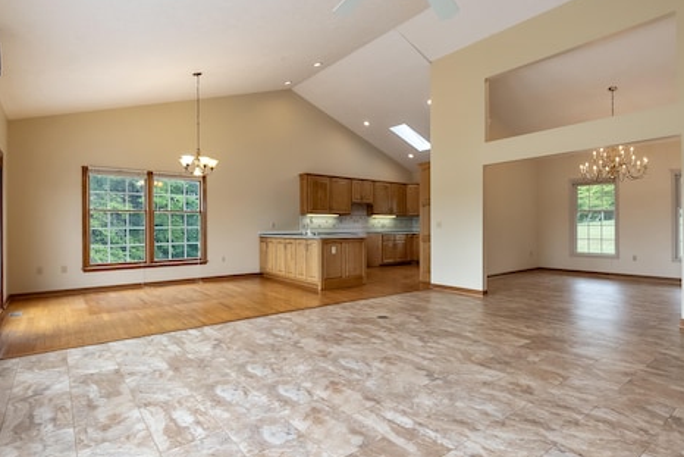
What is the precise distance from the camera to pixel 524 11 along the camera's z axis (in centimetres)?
499

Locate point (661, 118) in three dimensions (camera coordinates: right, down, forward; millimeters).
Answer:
(3484, -1200, 3963)

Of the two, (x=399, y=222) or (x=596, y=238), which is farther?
(x=399, y=222)

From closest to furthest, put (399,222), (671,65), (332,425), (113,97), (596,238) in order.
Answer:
(332,425), (671,65), (113,97), (596,238), (399,222)

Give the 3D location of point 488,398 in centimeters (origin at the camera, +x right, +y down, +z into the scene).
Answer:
(96, 111, 247)

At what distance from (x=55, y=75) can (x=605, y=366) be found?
21.1 feet

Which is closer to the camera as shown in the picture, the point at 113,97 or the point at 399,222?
the point at 113,97

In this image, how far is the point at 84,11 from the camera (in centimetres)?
356

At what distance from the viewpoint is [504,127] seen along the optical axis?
7.98 metres

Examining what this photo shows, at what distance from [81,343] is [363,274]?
4.58m

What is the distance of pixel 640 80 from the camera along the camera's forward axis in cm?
550

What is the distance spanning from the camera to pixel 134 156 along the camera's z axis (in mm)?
7425

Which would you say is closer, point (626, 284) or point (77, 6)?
point (77, 6)

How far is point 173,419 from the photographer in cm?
240

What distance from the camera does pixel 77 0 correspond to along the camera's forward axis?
11.1ft

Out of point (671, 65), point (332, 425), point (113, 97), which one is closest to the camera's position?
point (332, 425)

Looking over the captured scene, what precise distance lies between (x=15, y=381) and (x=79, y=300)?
3.65 meters

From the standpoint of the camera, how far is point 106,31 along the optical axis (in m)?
4.02

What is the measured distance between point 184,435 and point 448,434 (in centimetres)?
143

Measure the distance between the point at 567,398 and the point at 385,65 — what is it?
6.43m

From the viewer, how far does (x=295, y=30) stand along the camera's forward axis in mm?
5216

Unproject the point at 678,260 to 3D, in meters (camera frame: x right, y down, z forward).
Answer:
(6.46, 0.62, 6.95)

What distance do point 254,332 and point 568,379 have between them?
2.99 m
